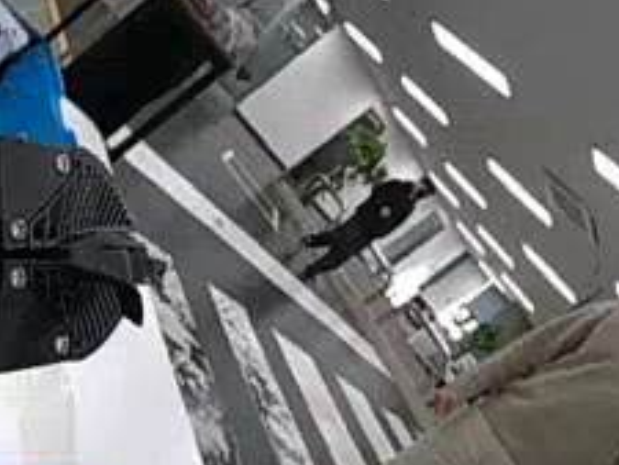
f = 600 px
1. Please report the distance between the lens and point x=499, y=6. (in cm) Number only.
437.8
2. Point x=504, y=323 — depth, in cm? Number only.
697.7
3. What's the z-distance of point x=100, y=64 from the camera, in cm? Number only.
193.1
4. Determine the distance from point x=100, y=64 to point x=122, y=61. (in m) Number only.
0.075
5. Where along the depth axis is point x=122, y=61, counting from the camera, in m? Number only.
1.920
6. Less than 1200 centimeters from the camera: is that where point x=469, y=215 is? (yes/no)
Yes.
